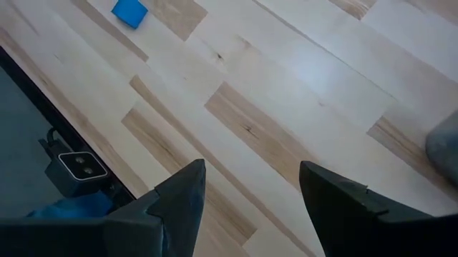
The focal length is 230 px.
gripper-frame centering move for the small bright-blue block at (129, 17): Left by 13.9 cm and up by 8.6 cm.
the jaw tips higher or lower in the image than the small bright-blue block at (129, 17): Lower.
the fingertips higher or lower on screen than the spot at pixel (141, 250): Higher.
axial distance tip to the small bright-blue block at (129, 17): 22.5 cm.
